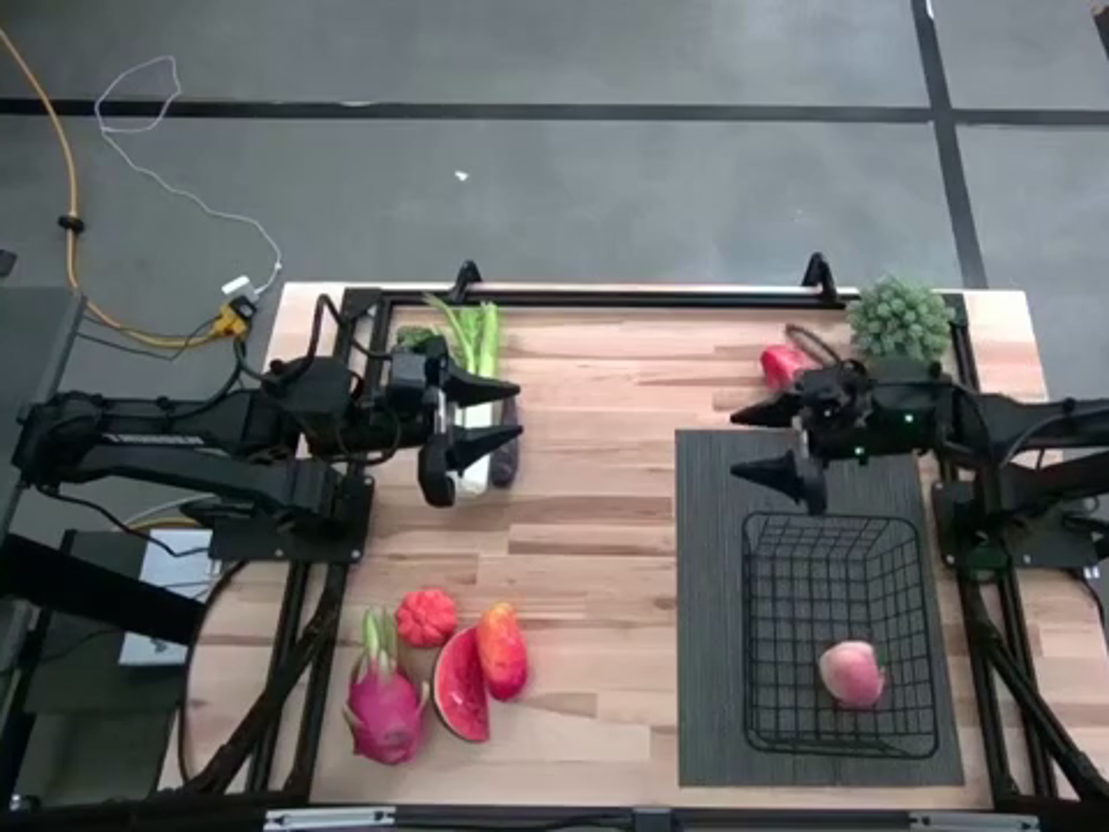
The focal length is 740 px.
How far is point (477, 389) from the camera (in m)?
0.79
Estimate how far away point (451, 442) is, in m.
0.71
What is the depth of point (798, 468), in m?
0.76
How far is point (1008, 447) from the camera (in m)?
0.74
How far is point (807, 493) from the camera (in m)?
0.74
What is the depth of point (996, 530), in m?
0.92
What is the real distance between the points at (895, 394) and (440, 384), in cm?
46.4
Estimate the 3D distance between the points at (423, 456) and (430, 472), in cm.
2.2
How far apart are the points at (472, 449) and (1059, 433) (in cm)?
58.7
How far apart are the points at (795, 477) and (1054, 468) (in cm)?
34.9
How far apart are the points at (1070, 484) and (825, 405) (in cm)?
33.6
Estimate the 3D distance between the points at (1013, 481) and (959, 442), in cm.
19.9
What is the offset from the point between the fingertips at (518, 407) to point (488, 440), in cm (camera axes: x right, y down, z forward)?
-2.6, 3.3, -2.8
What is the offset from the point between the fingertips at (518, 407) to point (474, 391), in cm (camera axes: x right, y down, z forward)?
-4.9, -1.7, 1.1
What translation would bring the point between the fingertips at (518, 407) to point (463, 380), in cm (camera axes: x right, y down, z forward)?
-5.8, -2.9, -0.3
